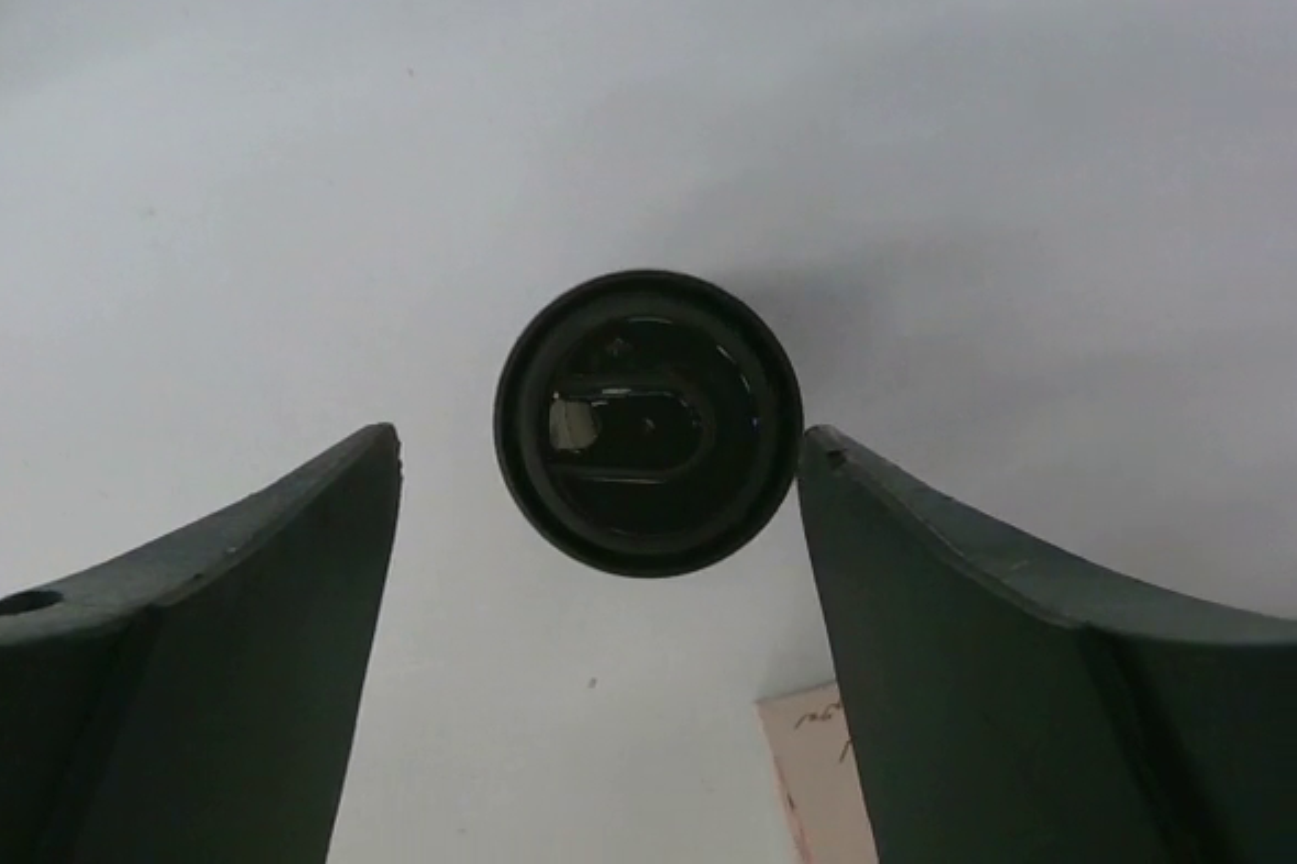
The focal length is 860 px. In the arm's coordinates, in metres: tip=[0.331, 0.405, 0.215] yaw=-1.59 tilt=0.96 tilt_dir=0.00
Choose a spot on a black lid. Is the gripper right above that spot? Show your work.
Black lid: pixel (649, 412)
Spot straight below the gripper: (612, 426)
Offset right in the picture ≈ 0.010 m
Offset up in the picture ≈ 0.004 m
Picture right, in the arm's axes = (cos(yaw), sin(yaw)) = (cos(-1.59), sin(-1.59)) = (-0.019, -1.000)
Picture up, in the arm's axes = (-sin(yaw), cos(yaw)) = (1.000, -0.019)
Move = offset right × picture right + offset up × picture up = 0.010 × (-0.019, -1.000) + 0.004 × (1.000, -0.019) = (0.004, -0.010) m
New position = tip + move = (0.331, 0.405) + (0.004, -0.010) = (0.335, 0.395) m
Distance to move = √(0.004² + (-0.010)²) = 0.011 m
Lined up (within 0.02 m)? 0.011 < 0.02, so yes
